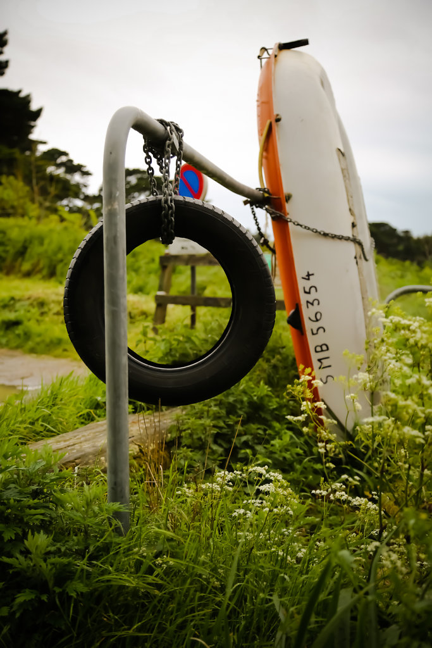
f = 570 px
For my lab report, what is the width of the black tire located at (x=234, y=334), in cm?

61.9 cm

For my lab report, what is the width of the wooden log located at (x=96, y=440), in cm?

20.3 cm

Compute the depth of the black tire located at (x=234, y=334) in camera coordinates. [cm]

173.7 cm.

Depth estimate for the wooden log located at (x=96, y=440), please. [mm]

Approximately 2447 mm.

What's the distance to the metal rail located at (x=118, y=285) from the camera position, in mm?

About 1483 mm from the camera.

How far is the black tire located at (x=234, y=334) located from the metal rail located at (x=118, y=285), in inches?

Close to 16.7 in.

